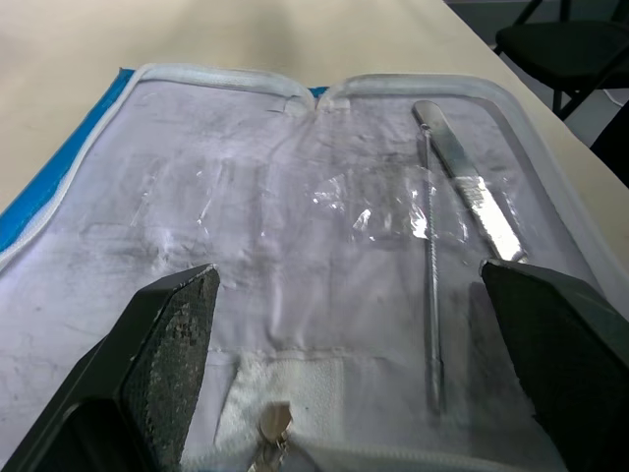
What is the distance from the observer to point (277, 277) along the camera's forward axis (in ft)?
0.363

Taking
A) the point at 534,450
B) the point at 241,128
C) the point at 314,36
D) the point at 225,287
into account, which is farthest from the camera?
the point at 314,36

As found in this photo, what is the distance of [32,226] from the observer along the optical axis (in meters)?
0.115

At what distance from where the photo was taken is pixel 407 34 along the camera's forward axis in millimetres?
248

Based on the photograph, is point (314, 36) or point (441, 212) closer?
point (441, 212)

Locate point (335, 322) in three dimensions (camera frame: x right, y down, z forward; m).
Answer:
(0.005, 0.022, 0.101)

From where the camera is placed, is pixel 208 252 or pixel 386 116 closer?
pixel 208 252

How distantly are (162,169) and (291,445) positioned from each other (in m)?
0.097

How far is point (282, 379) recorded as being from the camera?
9.2 cm

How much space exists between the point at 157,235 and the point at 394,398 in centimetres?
7.9

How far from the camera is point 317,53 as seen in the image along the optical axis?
0.766ft

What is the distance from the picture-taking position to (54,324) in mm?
101

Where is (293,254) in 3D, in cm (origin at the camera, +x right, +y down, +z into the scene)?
(-0.6, 0.5, 11.4)

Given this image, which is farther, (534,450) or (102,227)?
(102,227)

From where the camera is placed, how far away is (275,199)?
125 millimetres

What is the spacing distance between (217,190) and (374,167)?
5.4 centimetres

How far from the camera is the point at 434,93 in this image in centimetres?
17.4

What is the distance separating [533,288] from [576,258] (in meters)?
0.047

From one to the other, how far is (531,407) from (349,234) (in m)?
0.062

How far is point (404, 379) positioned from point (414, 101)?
0.407 ft

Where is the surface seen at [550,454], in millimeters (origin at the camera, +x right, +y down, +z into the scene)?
(47, 43, 77)

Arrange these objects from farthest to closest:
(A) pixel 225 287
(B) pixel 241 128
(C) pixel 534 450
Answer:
(B) pixel 241 128, (A) pixel 225 287, (C) pixel 534 450

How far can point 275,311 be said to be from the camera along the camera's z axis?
104 millimetres
